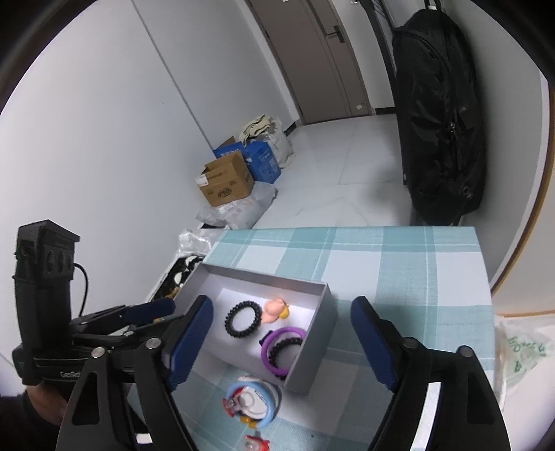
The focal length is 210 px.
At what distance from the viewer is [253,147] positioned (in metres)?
1.270

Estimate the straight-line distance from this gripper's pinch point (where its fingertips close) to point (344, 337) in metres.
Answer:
0.111

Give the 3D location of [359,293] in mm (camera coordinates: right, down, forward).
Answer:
(87, 59, 227)

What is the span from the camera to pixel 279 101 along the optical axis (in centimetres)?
196.5

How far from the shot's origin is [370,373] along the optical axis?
158 mm

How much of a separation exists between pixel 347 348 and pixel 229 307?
166 millimetres

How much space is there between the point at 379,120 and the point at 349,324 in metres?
2.152

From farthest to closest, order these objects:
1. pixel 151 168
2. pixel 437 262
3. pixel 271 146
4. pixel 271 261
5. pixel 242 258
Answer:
pixel 271 146
pixel 151 168
pixel 242 258
pixel 271 261
pixel 437 262

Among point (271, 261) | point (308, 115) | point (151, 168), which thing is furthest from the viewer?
point (308, 115)

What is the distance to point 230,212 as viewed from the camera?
43.27 inches

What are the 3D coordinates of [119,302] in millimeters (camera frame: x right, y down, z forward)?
(-793, 300, 781)

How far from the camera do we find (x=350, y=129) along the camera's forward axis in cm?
171.5

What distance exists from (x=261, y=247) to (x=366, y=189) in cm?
87.7

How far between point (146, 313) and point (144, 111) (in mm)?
1151

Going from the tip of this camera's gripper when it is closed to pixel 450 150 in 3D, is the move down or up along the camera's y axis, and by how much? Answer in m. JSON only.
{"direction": "up", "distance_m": 0.185}

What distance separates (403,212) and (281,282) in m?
0.828

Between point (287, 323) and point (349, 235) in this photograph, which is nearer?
point (287, 323)

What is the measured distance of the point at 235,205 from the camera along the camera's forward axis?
3.686 ft

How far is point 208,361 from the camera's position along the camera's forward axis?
22.6 centimetres

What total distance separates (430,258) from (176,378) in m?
0.268

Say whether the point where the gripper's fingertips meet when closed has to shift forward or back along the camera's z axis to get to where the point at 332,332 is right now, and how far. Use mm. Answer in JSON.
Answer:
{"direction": "forward", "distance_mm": 76}

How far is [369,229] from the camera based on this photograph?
0.944ft

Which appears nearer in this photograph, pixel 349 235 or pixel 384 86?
pixel 349 235

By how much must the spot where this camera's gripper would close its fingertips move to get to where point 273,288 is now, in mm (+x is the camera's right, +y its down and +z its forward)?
(-11, 16, 105)

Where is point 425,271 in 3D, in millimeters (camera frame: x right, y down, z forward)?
(165, 36, 205)

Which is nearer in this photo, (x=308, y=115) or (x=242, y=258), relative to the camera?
(x=242, y=258)

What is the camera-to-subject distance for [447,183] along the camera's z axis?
288 millimetres
